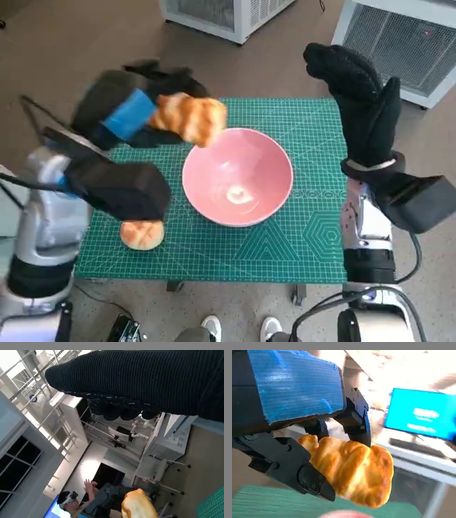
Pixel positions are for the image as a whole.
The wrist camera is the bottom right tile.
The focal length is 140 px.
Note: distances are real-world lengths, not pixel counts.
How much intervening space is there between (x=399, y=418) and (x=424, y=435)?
9.34 inches

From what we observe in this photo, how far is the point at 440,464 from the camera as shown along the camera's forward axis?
0.908m

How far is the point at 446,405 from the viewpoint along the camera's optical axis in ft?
3.389

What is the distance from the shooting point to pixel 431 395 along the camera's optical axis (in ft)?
3.465

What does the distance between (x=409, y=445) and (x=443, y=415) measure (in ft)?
1.111

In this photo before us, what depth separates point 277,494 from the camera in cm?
41.4

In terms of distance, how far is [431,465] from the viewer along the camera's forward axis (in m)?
0.932

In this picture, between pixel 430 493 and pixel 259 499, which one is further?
pixel 430 493

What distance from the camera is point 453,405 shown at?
3.335 feet

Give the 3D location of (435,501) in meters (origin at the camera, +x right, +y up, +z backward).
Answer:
(0.868, -0.634, -1.288)

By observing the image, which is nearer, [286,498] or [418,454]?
[286,498]

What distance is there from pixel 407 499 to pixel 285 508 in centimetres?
138.5

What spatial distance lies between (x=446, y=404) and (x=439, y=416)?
96mm

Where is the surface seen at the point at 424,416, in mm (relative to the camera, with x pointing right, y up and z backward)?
(653, 149, -1092)

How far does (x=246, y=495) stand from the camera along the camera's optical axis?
1.258ft

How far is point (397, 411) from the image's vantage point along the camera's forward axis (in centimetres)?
115.4

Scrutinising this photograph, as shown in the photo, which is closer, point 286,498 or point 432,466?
point 286,498
